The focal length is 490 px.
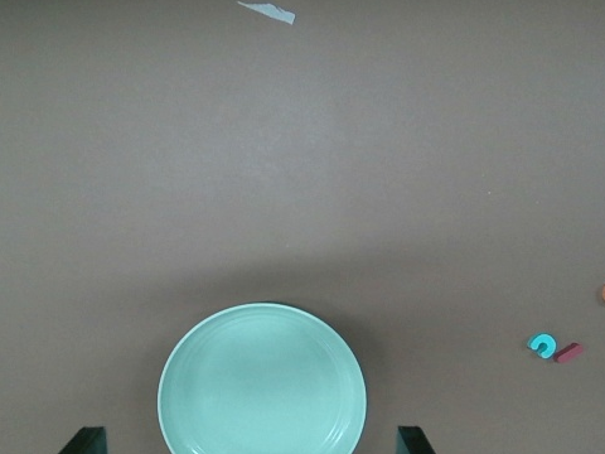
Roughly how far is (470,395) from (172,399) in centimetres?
29.6

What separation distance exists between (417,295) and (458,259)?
53mm

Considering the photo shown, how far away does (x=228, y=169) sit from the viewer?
1.523ft

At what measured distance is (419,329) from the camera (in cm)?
48.2

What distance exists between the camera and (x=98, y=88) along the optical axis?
0.454 metres

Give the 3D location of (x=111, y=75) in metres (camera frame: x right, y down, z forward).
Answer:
(-0.178, -0.141, 0.454)

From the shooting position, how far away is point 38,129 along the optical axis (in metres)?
0.452

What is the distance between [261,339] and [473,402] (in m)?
0.224

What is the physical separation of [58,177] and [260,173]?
0.191m

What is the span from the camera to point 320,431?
47.3 centimetres

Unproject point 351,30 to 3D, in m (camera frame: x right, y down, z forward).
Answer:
(0.044, -0.181, 0.463)

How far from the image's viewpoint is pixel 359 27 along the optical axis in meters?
0.464

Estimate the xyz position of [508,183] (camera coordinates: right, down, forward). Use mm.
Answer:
(198, -41, 479)

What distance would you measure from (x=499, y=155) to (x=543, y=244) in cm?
9.7

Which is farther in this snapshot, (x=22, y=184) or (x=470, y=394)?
(x=470, y=394)

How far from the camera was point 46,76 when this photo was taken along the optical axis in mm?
450

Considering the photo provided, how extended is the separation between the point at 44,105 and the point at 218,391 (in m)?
0.319

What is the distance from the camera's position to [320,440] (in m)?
0.472

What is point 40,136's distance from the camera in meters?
0.453
